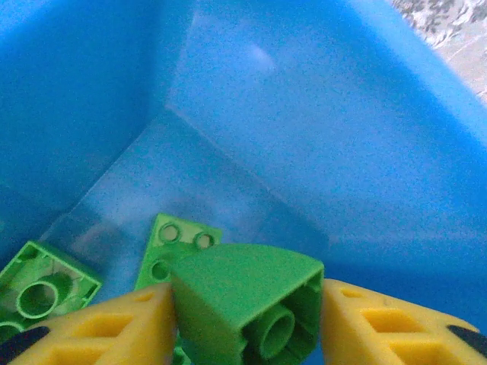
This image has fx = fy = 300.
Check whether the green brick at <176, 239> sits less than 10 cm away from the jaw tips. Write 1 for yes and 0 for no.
1

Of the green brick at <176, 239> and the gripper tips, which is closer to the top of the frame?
the green brick at <176, 239>

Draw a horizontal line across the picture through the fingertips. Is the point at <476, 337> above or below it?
below

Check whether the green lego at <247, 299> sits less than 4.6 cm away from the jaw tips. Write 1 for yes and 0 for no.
1

